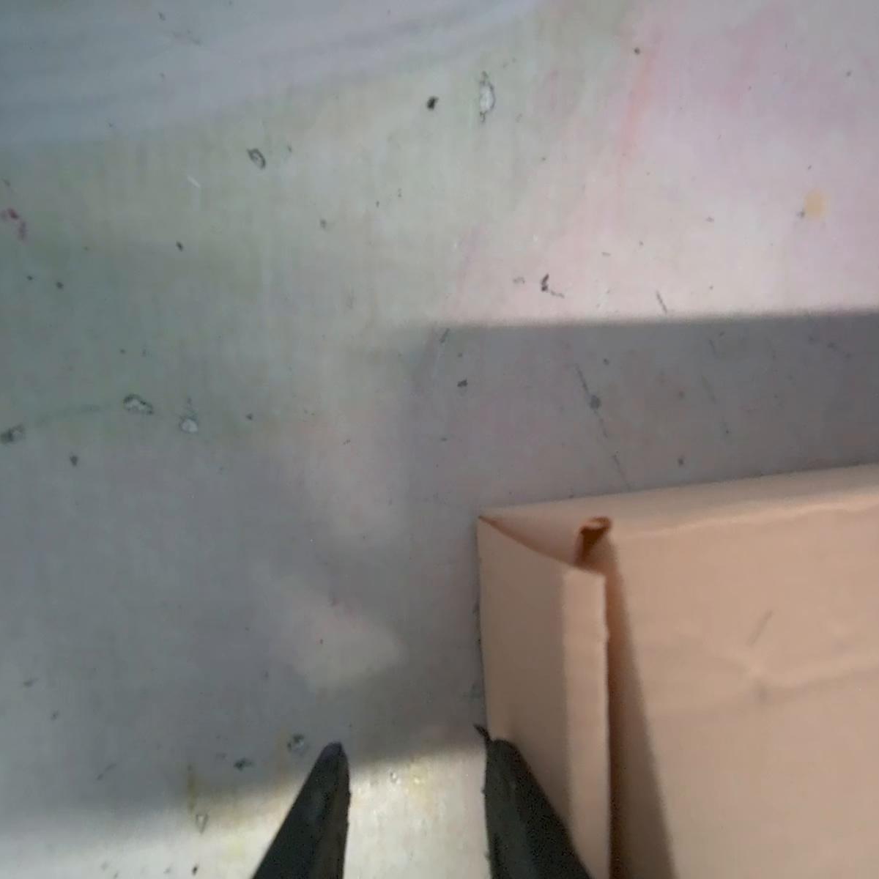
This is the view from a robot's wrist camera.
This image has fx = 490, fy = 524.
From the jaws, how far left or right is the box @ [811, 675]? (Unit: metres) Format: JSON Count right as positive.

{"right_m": 0.066}

